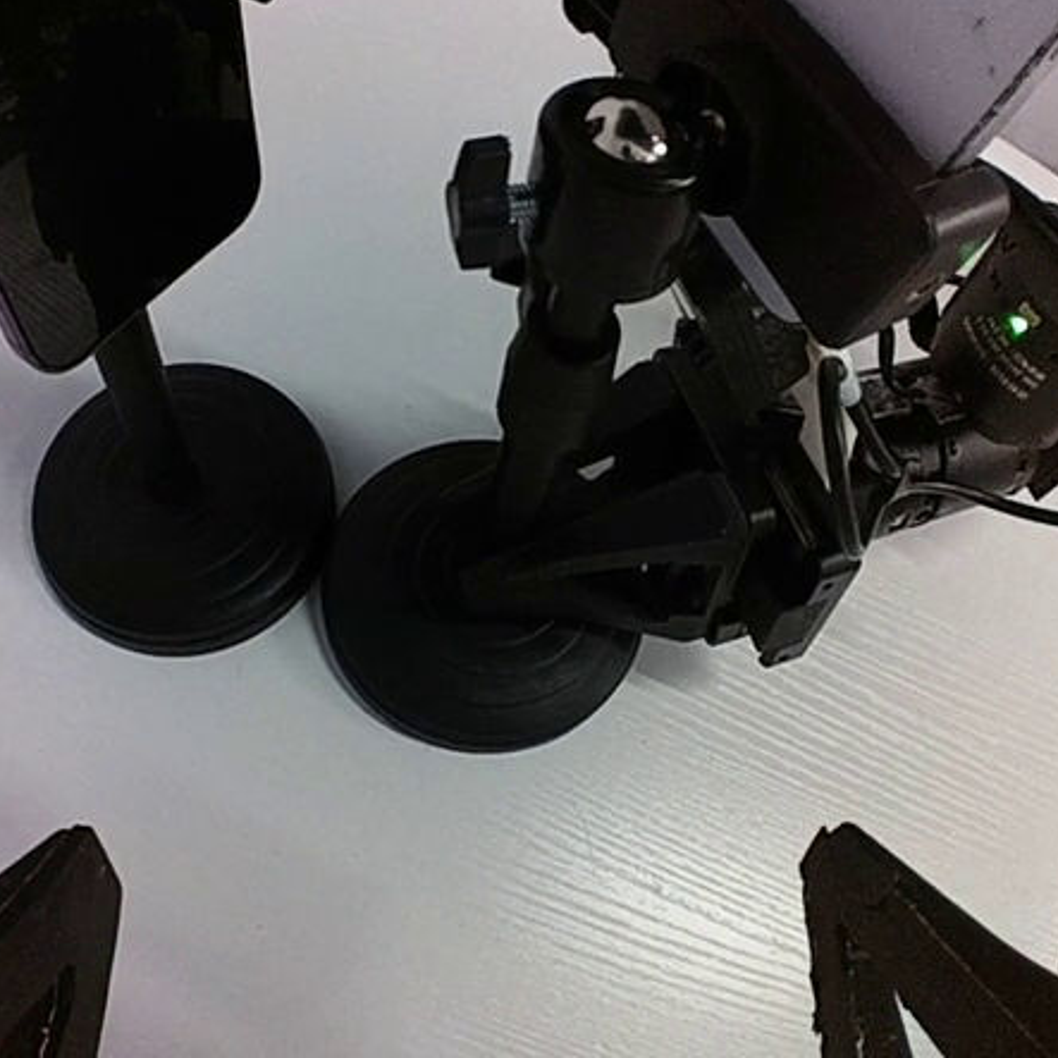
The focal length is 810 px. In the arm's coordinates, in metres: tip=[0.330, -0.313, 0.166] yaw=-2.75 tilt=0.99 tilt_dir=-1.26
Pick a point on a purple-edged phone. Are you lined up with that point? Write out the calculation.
Purple-edged phone: pixel (72, 127)
Where the gripper would land if it went straight down: (393, 905)
Offset right in the picture ≈ -0.069 m
Offset up in the picture ≈ 0.108 m
Picture right, in the arm's axes = (cos(yaw), sin(yaw)) = (cos(-2.75), sin(-2.75)) = (-0.924, -0.382)
Picture up, in the arm's axes = (-sin(yaw), cos(yaw)) = (0.382, -0.924)
Move = offset right × picture right + offset up × picture up = -0.069 × (-0.924, -0.382) + 0.108 × (0.382, -0.924) = (0.105, -0.073) m
Target = tip + move = (0.330, -0.313) + (0.105, -0.073) = (0.435, -0.386) m
Distance to move = √(0.105² + (-0.073)²) = 0.128 m
Lined up (within 0.02 m)? 0.128 ≥ 0.02, so no
